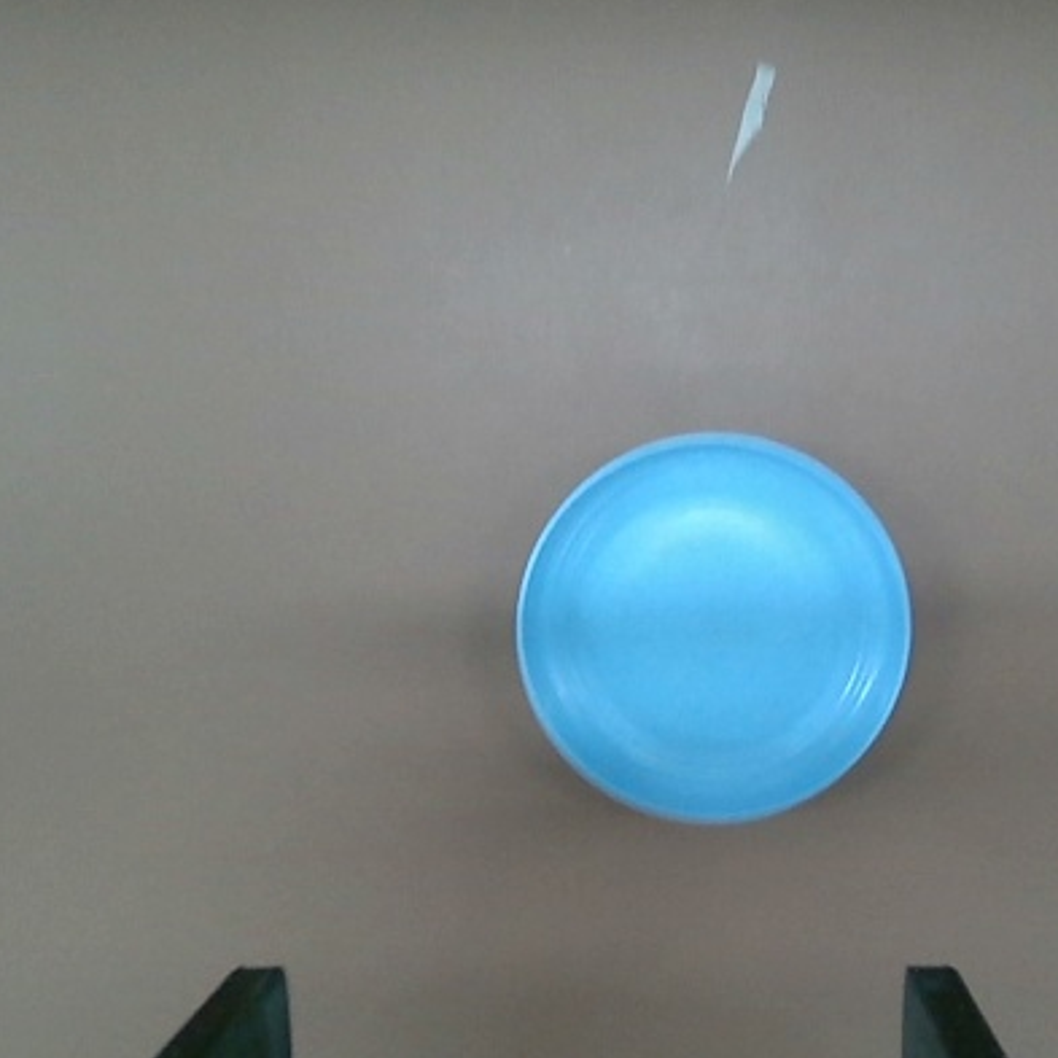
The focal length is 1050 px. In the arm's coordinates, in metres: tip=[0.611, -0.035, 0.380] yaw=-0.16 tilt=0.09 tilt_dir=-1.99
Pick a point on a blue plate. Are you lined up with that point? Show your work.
Blue plate: pixel (714, 598)
Where the gripper would land: (662, 590)
Offset right in the picture ≈ 0.027 m
Offset up in the picture ≈ -0.005 m
Picture right, in the arm's axes = (cos(yaw), sin(yaw)) = (cos(-0.16), sin(-0.16)) = (0.987, -0.159)
Picture up, in the arm's axes = (-sin(yaw), cos(yaw)) = (0.159, 0.987)
Move = offset right × picture right + offset up × picture up = 0.027 × (0.987, -0.159) + (-0.005) × (0.159, 0.987) = (0.026, -0.009) m
New position = tip + move = (0.611, -0.035) + (0.026, -0.009) = (0.637, -0.044) m
Length of the move = √(0.026² + (-0.009)²) = 0.028 m
Lined up (within 0.02 m)? 0.028 ≥ 0.02, so no
